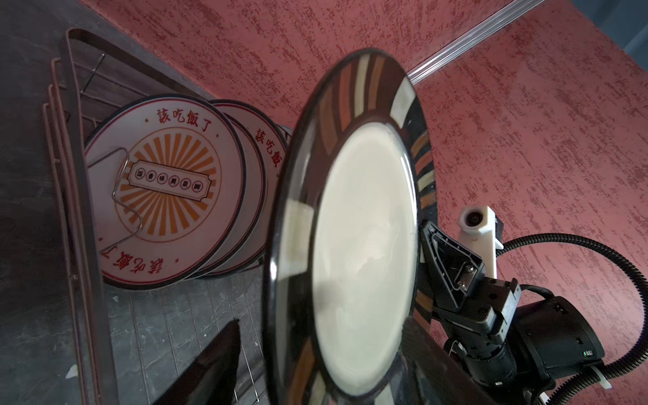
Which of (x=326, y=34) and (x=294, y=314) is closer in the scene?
(x=294, y=314)

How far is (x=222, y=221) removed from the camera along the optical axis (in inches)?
8.40

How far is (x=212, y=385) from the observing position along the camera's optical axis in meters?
0.072

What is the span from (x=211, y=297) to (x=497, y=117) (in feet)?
2.790

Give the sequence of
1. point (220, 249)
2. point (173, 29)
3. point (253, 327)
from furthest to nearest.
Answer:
point (173, 29)
point (253, 327)
point (220, 249)

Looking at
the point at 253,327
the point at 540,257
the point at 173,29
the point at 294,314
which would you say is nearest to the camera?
the point at 294,314

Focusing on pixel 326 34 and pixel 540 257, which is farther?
pixel 540 257

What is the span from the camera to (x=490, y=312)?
0.650 ft

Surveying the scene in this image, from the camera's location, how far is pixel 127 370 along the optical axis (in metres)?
0.221

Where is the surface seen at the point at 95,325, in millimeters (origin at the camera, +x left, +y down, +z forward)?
(137, 70, 137)

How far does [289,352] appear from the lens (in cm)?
8.3

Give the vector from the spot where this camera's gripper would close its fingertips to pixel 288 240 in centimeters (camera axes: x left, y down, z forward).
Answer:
(1.1, -3.8, -1.5)

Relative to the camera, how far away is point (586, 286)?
545 mm

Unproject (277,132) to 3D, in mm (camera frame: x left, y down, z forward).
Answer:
(51, -75, 266)

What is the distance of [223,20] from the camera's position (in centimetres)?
45.5

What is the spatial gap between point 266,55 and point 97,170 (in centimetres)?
44.8

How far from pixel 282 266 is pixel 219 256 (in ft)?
0.563

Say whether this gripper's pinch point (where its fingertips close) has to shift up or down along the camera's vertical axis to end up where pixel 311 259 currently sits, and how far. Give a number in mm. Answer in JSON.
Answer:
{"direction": "up", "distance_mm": 28}

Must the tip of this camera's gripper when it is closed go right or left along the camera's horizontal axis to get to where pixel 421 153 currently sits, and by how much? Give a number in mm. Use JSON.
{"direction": "right", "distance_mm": 89}

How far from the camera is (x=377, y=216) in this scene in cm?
16.1

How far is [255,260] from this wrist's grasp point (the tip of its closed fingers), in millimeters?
169

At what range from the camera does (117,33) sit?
0.384 m

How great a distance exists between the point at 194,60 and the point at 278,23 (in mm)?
199

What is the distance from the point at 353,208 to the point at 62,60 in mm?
259

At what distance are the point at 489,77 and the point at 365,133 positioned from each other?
0.824 metres

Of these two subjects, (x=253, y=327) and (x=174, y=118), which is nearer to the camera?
(x=174, y=118)

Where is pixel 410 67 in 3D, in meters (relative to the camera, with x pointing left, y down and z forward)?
(-0.299, -0.418, 0.761)
